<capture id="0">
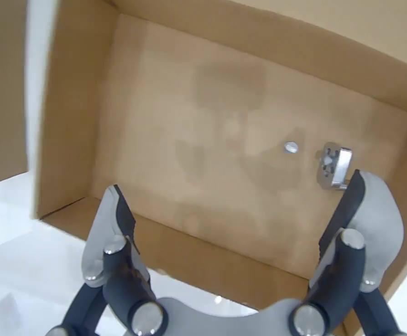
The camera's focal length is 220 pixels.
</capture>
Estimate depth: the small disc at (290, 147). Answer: roughly 205 mm
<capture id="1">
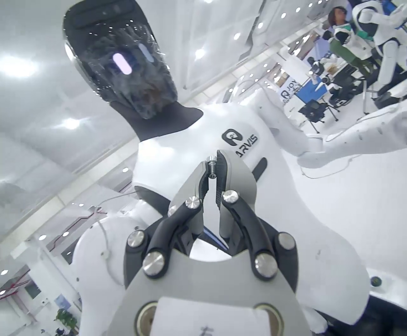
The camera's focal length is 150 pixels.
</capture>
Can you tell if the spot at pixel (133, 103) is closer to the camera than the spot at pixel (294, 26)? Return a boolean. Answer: true
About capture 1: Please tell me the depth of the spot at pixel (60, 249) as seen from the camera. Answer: roughly 4078 mm
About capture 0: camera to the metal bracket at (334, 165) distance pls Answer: roughly 183 mm
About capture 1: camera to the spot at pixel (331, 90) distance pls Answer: roughly 4077 mm
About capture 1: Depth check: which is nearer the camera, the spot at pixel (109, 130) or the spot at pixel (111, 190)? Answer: the spot at pixel (109, 130)
